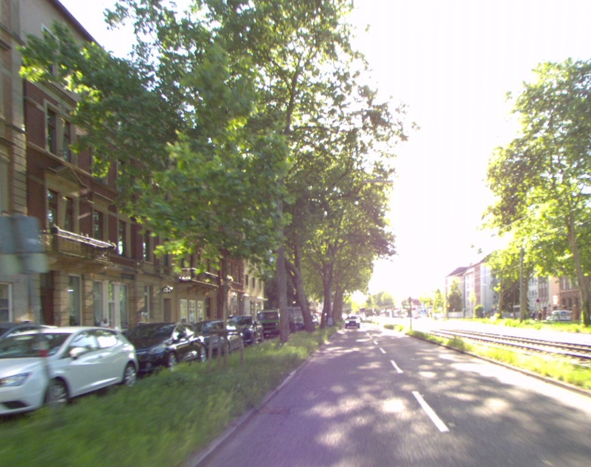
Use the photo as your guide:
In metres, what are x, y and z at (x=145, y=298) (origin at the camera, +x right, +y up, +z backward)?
(-9.12, -4.25, -28.79)

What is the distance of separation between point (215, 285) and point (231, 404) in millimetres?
32507

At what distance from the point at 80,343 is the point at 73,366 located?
703 mm

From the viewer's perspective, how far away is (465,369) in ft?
39.6

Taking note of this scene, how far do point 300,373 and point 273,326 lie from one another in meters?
18.1

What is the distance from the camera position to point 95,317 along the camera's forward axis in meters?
24.6

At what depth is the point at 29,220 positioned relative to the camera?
19767 mm

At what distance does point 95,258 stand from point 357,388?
18.5 metres

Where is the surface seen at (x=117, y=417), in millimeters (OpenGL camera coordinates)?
(-2379, -2510, -5984)

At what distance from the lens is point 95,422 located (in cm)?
595

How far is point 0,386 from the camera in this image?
22.0ft

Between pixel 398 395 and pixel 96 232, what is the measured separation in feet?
69.9

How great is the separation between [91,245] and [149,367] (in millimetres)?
12372

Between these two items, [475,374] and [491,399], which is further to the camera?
[475,374]

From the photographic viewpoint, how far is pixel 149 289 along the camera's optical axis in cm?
2998

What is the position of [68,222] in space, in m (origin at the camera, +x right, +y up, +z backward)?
(-10.39, 0.26, -22.82)

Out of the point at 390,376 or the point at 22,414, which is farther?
the point at 390,376

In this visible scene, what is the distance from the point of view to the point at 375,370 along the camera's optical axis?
12730mm

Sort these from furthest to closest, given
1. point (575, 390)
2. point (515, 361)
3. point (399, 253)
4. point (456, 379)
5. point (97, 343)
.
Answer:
point (399, 253) → point (515, 361) → point (456, 379) → point (97, 343) → point (575, 390)

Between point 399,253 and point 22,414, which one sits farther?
point 399,253

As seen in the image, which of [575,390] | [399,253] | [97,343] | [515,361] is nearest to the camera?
[575,390]

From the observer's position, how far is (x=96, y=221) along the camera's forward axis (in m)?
24.4

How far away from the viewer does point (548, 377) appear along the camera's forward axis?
28.3 ft
